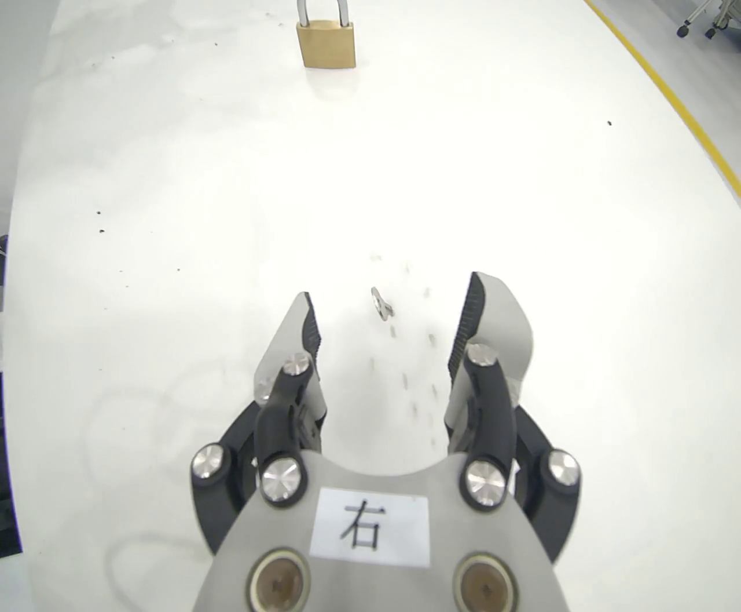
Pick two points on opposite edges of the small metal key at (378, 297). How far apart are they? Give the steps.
True size ≈ 2.1 cm
Edge pixels: (372, 287), (389, 317)
Size in the image = √((389 − 372)² + (317 − 287)²) = 34 px
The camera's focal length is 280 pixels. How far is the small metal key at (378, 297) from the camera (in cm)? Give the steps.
Distance from the camera = focal length × true size ÷ size in the image = 280 × 2.1 ÷ 34 = 17.3 cm
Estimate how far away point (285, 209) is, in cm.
19.4
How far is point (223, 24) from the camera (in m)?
0.25
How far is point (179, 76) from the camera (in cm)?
23.2
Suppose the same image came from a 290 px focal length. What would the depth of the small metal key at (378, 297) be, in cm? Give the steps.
Distance from the camera = focal length × true size ÷ size in the image = 290 × 2.1 ÷ 34 = 17.9 cm
